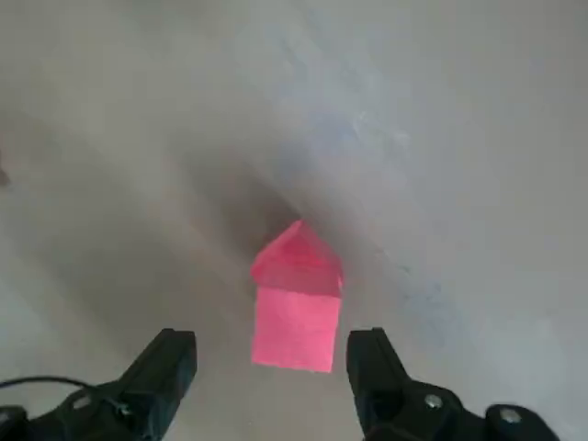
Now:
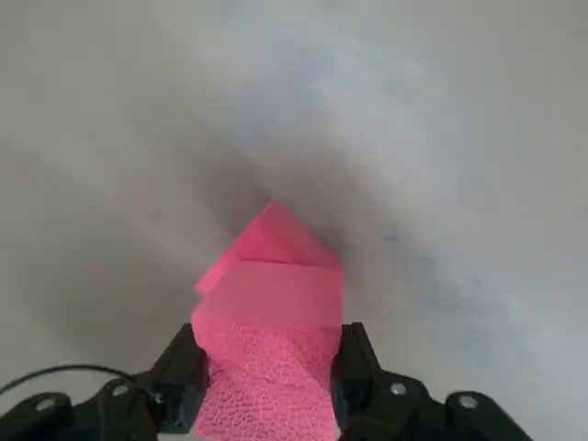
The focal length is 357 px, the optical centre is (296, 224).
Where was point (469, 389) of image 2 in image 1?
[426, 363]
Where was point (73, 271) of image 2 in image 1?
[142, 257]
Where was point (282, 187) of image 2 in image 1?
[306, 209]
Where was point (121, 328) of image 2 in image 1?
[173, 303]
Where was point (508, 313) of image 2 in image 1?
[456, 310]
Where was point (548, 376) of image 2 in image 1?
[480, 356]
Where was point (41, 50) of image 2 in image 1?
[145, 98]
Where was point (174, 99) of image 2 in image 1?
[236, 141]
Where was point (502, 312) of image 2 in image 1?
[451, 309]
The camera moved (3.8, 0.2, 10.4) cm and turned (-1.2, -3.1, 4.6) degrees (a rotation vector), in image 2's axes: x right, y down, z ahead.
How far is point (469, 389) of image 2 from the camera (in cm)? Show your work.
Same point in image 1: (426, 363)
Lens distortion: small
With the camera's turn undone = (426, 363) rotated by (1.2, 3.1, -4.6) degrees = (458, 346)
Disparity in y = 346 - 389 = -43 px
Pixels from centre = 346 - 224 = 122 px
Depth = (focal length * move down - pixels from centre * move ahead) / disparity = (357 * 0.2 - 122 * 10.4) / (-43) = (71.4 - 1268.8) / (-43) = -1197.4 / (-43) = 27.8 cm
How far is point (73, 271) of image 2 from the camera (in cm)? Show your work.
Same point in image 1: (142, 257)
Lens distortion: small
With the camera's turn undone = (142, 257) rotated by (1.2, 3.1, -4.6) degrees = (167, 260)
Disparity in x = 167 - 73 = 94 px
Pixels from centre = 167 - 296 = -129 px
Depth = (focal length * move right - pixels from centre * move ahead) / disparity = (357 * 3.8 - (-129) * 10.4) / 94 = (1356.6 - (-1341.6)) / 94 = 2698.2 / 94 = 28.7 cm
